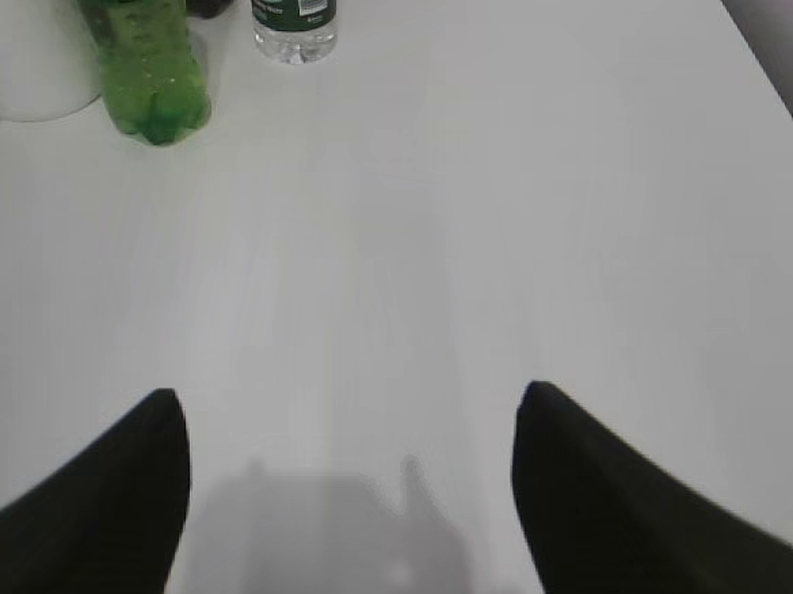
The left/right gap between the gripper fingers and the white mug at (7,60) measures 188 mm left.
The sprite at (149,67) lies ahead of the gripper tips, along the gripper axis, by 289 mm.
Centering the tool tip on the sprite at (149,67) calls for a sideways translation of 107 mm left.
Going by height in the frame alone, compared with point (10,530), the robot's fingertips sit higher.
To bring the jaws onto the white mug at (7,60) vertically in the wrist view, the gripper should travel 40 mm up.
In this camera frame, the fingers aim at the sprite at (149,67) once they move up.
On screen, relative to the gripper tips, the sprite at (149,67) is higher.
